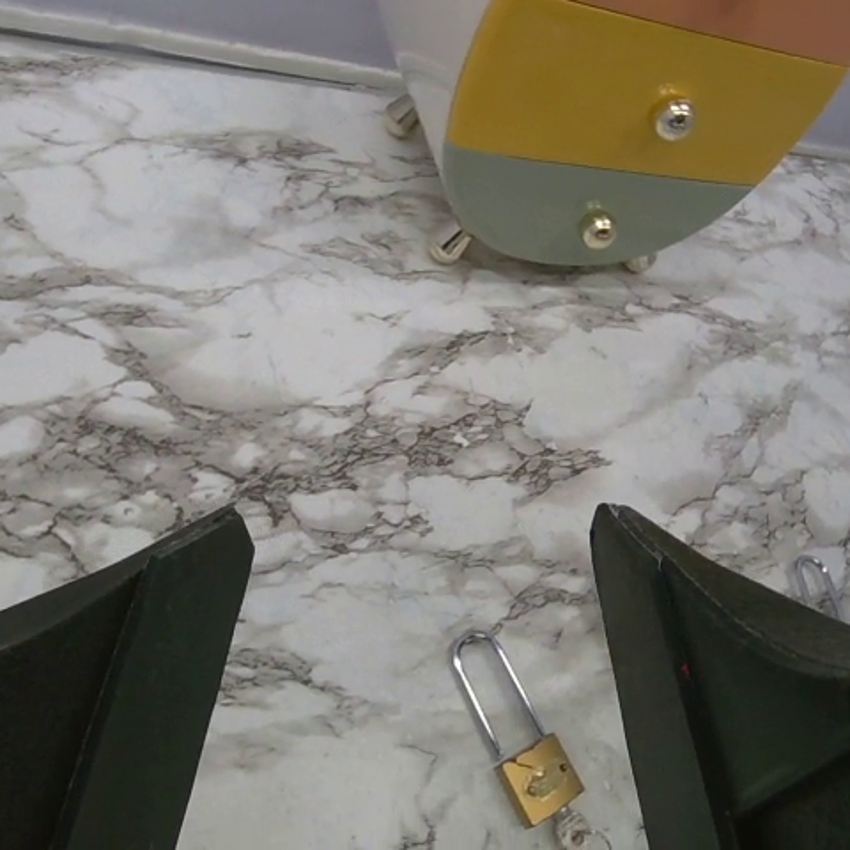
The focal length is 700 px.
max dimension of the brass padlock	8.1 centimetres
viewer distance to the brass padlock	28.2 centimetres
